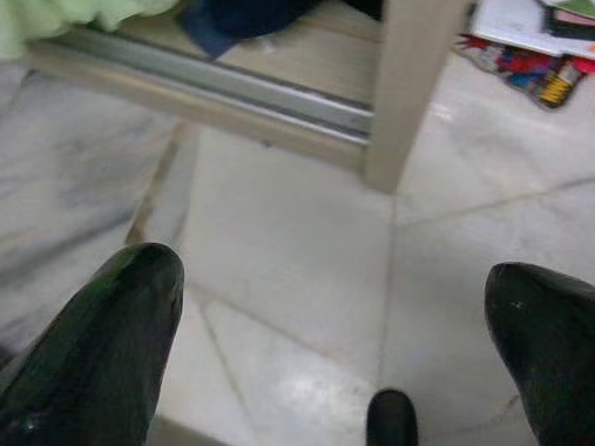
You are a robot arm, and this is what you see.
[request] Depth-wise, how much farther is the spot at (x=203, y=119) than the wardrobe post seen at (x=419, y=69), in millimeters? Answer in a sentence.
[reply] Relative to the wardrobe post seen at (x=419, y=69), the spot at (x=203, y=119) is further back by 348 mm.
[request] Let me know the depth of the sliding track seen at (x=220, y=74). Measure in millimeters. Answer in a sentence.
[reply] From the viewpoint of this photo, the sliding track seen at (x=220, y=74) is 582 mm away.
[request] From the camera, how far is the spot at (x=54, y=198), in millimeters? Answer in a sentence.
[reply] The estimated depth of the spot at (x=54, y=198) from the camera is 739 mm.
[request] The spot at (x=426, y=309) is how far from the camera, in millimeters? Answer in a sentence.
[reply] The spot at (x=426, y=309) lies at roughly 644 mm from the camera.
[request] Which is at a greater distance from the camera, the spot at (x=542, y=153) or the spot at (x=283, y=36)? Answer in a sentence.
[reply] Of the spot at (x=542, y=153) and the spot at (x=283, y=36), the one sitting further away is the spot at (x=542, y=153).
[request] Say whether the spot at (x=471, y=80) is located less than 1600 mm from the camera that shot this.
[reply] Yes
